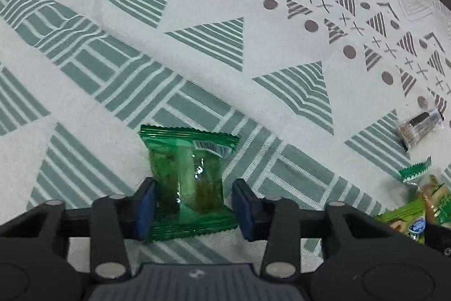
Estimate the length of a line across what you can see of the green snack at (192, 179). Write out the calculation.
True span ≈ 5.5 cm
Endpoints: (188, 128), (198, 234)
Span in pixels = √((198 − 188)² + (234 − 128)²) = 106 px
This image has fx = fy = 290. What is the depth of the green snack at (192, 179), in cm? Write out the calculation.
Distance = focal length × true span / span in pixels = 290 × 5.5 / 106 = 15.0 cm
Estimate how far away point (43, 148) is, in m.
0.17
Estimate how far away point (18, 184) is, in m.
0.15
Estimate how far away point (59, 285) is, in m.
0.05
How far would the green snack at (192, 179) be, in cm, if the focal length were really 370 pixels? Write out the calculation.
Distance = focal length × true span / span in pixels = 370 × 5.5 / 106 = 19.2 cm
